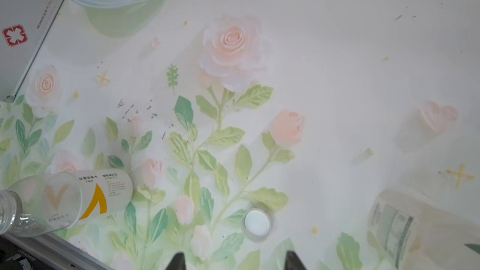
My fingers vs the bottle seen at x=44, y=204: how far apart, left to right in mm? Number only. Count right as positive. -213
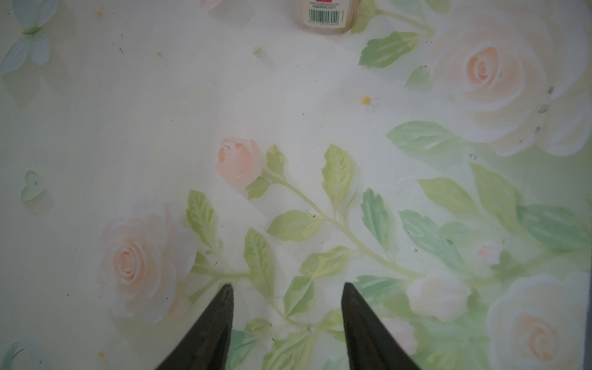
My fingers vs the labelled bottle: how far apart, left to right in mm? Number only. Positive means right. +31
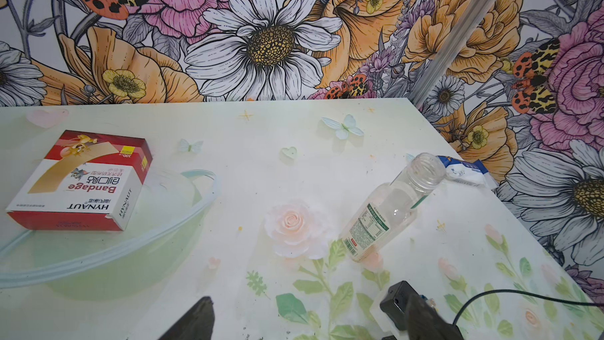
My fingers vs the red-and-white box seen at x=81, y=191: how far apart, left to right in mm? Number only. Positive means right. -298
